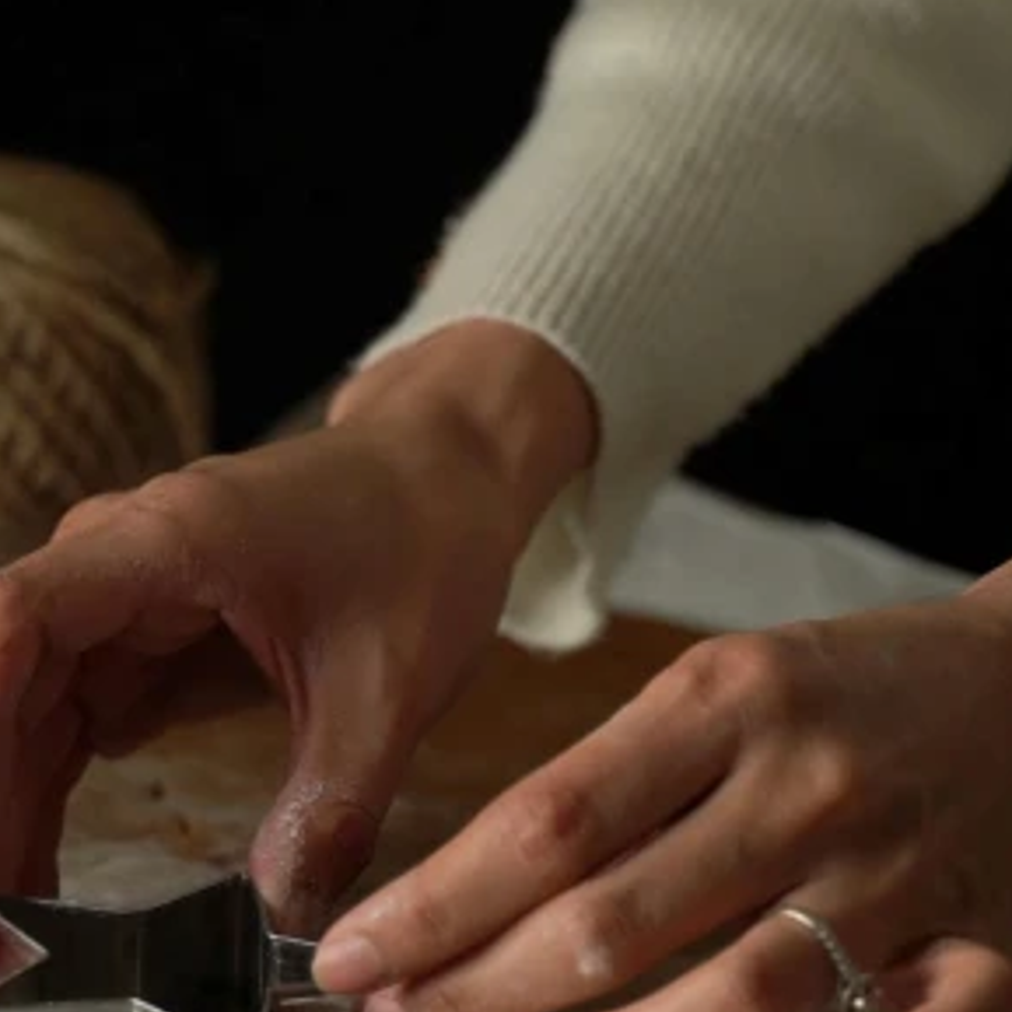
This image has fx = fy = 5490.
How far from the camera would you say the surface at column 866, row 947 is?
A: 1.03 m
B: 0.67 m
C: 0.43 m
A
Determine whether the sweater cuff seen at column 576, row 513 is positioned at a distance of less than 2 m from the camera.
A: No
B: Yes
B
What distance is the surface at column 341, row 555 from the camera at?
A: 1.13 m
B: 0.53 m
A
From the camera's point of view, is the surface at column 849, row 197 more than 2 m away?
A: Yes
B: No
B
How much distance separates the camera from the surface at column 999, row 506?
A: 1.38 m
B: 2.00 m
A
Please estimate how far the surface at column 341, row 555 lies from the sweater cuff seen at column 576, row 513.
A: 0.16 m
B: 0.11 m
B
